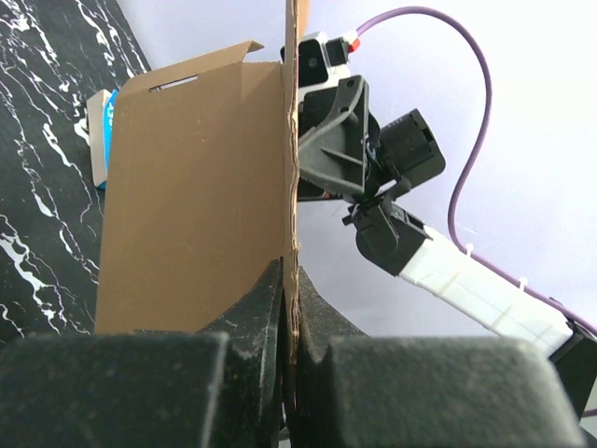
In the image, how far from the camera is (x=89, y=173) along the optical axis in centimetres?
43.5

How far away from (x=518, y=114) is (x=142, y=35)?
0.69 m

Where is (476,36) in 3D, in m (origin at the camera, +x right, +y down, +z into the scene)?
(0.297, -0.305, 0.583)

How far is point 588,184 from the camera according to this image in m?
0.61

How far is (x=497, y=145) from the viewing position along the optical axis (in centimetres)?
62.1

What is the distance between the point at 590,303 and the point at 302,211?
21.99 inches

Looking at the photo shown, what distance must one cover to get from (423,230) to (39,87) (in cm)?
46.4

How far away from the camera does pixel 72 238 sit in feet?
1.25

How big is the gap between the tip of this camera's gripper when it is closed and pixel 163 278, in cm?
7.7

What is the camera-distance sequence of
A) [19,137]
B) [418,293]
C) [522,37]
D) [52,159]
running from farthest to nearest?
[418,293]
[522,37]
[52,159]
[19,137]

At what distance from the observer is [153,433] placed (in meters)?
0.03

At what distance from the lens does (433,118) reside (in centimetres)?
63.1

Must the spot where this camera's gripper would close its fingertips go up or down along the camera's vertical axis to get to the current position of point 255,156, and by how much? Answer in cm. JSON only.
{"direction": "up", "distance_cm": 5.5}

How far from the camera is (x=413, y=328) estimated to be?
0.76 m

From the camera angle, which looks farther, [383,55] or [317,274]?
[317,274]

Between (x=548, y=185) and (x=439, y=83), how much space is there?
0.26 metres

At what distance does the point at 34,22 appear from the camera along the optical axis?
44.7cm

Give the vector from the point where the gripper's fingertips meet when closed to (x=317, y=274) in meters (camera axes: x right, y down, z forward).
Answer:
(0.056, 0.082, 0.617)

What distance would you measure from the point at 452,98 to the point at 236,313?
0.65m

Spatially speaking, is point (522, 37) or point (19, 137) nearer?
point (19, 137)

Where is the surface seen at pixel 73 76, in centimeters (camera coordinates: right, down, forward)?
(-28.5, -19.6, 47.1)

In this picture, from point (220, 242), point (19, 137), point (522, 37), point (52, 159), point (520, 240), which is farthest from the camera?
point (520, 240)

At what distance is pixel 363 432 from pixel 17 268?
385 millimetres

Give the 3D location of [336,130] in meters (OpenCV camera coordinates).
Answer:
(0.034, -0.074, 0.282)

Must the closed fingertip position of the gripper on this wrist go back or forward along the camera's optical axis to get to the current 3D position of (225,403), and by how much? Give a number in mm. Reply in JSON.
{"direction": "back", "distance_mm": 111}

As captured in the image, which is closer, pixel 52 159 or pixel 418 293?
pixel 52 159

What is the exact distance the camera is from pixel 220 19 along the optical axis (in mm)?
663
